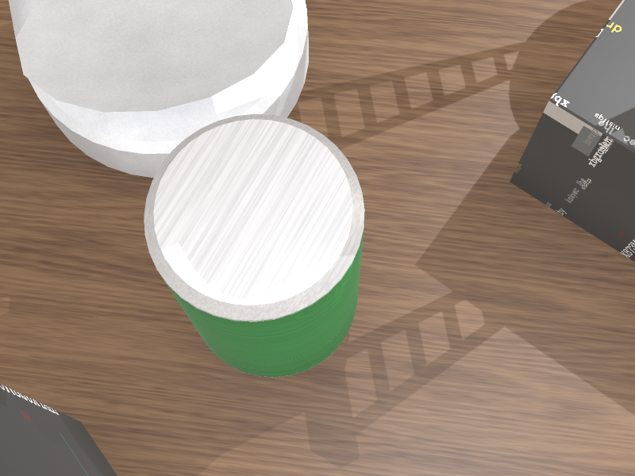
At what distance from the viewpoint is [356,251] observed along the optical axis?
0.286 meters

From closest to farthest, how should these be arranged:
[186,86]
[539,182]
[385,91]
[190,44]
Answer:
[190,44] < [186,86] < [539,182] < [385,91]

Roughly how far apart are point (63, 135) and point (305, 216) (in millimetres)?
184

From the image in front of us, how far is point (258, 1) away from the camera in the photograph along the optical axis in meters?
0.315

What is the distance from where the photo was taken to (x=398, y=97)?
0.423 m

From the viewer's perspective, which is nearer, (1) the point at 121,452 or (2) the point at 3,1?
(1) the point at 121,452

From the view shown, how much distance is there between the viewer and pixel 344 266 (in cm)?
28.4

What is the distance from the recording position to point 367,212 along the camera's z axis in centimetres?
40.4

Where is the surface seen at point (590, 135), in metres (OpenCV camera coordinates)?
(0.105, -0.039, 0.333)

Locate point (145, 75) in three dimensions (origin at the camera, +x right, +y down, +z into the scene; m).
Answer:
(-0.067, -0.063, 0.340)

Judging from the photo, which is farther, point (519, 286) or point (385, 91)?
point (385, 91)

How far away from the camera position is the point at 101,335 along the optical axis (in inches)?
15.25

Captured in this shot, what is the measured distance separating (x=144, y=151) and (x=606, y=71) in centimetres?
19.4

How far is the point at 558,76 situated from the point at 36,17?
25.1cm

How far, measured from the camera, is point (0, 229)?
1.328 feet

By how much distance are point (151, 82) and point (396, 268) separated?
0.447 ft

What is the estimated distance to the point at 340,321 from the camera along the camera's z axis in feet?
1.110

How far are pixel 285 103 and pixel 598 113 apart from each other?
0.143 m

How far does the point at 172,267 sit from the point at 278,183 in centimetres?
4.5

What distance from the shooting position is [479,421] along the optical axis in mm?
372

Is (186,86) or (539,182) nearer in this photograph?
(186,86)

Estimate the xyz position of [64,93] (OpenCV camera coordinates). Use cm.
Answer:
(-9.7, -5.6, 33.6)

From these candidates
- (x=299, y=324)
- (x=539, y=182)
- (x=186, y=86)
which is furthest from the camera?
(x=539, y=182)
